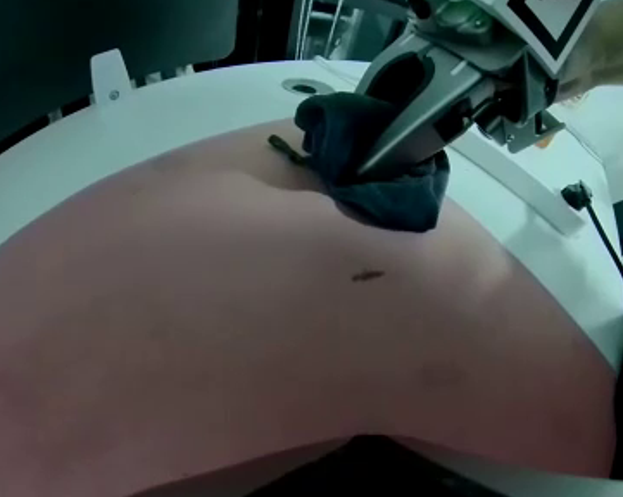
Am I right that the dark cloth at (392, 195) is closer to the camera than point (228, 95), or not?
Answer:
Yes
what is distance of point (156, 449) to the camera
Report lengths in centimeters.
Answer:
8 centimeters
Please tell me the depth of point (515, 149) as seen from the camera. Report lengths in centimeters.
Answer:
18 centimeters
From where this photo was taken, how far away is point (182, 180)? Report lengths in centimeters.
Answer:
18 centimeters
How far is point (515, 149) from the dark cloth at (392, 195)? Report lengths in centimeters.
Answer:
13 centimeters
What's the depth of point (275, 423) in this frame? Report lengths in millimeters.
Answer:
87 millimeters
